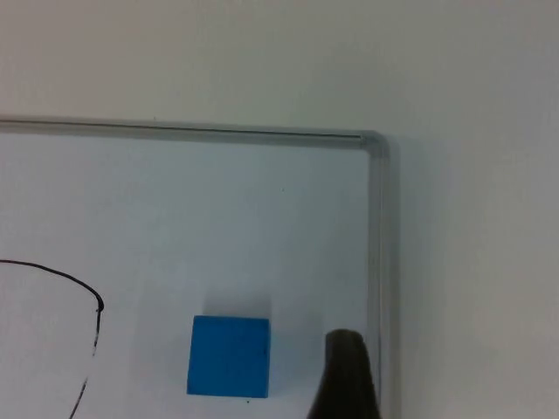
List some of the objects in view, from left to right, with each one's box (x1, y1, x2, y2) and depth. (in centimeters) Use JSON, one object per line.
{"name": "whiteboard", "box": [0, 133, 369, 419], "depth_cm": 42.4}
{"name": "blue cube", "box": [187, 316, 271, 398], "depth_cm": 34.2}

